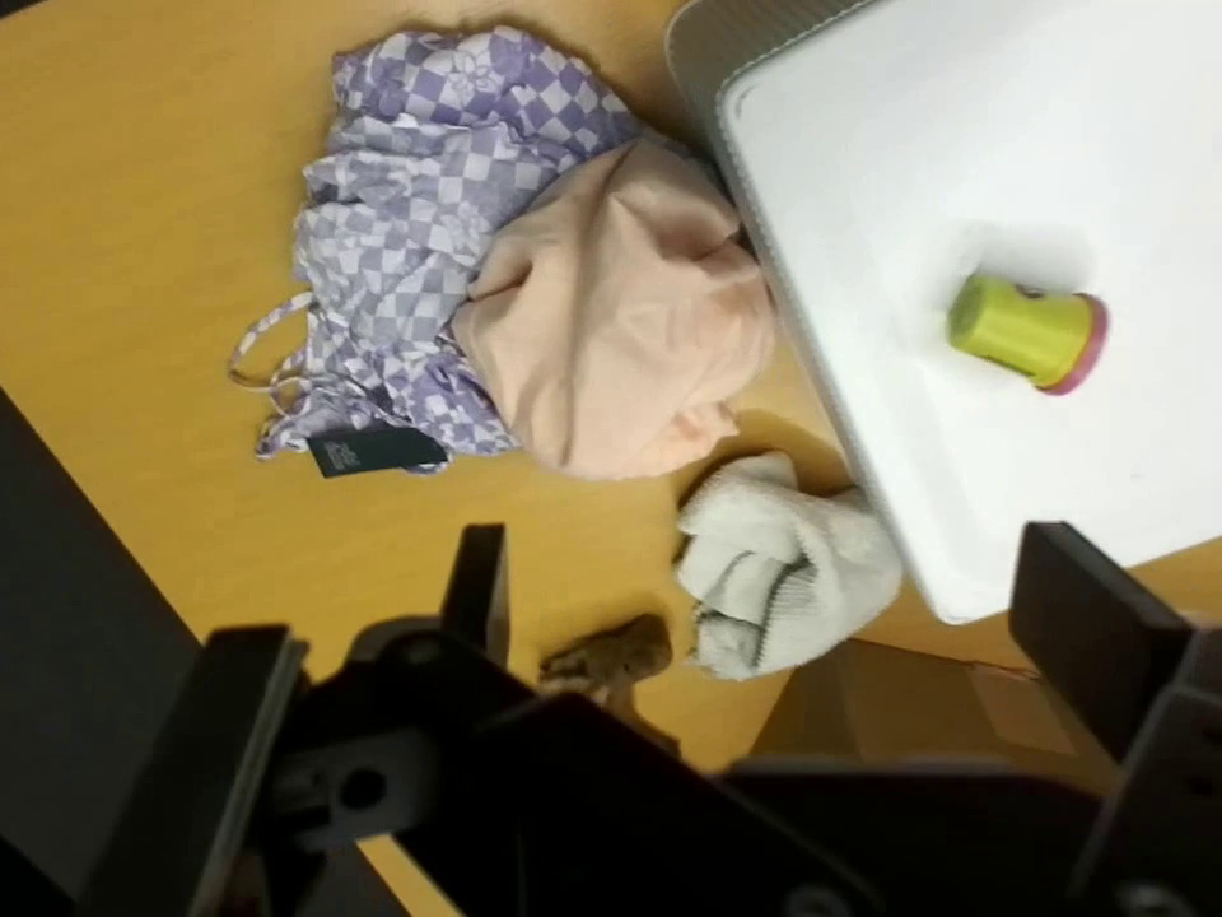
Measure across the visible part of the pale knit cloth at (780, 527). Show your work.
Real span ≈ 15.8 cm
Edge pixels: (765, 454), (808, 661)
Span in pixels = √((808 − 765)² + (661 − 454)²) = 211 px
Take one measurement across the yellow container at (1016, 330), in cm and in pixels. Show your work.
Real span ≈ 6.9 cm
Edge pixels: (960, 291), (1097, 358)
Span in pixels = √((1097 − 960)² + (358 − 291)²) = 153 px
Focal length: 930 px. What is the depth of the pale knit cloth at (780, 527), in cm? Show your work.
Distance from the camera = focal length × real span / span in pixels = 930 × 15.8 / 211 = 69.6 cm
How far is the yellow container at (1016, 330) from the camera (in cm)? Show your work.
Distance from the camera = focal length × real span / span in pixels = 930 × 6.9 / 153 = 41.9 cm
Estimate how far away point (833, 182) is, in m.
0.423
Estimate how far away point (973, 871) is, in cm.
8.3
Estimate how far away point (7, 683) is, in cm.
184.6
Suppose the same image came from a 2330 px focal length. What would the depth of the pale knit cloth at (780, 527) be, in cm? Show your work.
Distance from the camera = focal length × real span / span in pixels = 2330 × 15.8 / 211 = 174.5 cm
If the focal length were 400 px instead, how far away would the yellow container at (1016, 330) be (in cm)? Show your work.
Distance from the camera = focal length × real span / span in pixels = 400 × 6.9 / 153 = 18.0 cm
